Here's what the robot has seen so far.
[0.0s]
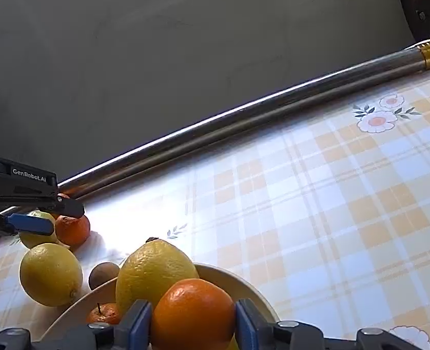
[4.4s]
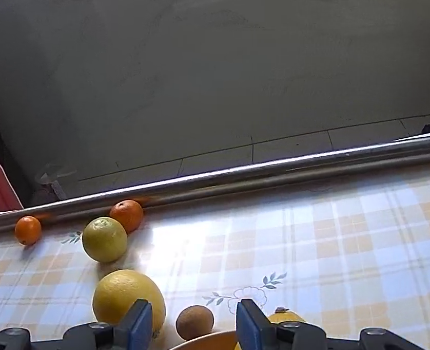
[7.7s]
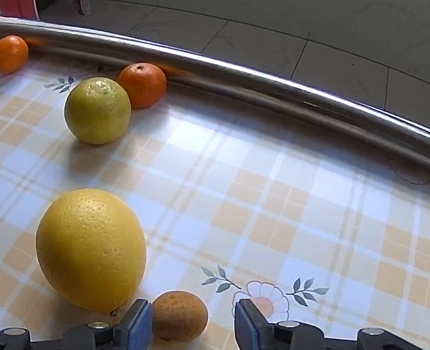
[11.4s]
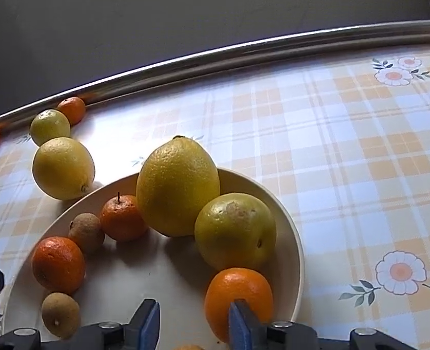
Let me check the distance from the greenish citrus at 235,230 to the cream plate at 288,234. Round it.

Just about 3 centimeters.

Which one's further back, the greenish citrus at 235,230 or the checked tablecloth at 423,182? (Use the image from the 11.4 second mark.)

The checked tablecloth, it's more distant.

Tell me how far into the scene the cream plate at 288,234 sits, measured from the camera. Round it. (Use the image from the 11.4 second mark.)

The camera is 21 centimeters from the cream plate at 288,234.

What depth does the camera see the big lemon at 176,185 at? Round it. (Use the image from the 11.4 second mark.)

Roughly 23 centimeters.

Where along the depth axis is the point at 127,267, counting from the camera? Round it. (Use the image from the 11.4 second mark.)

The depth is 25 centimeters.

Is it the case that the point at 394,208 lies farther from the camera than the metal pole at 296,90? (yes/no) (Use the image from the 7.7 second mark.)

no

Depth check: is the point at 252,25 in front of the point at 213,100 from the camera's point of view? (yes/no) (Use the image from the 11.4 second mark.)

no

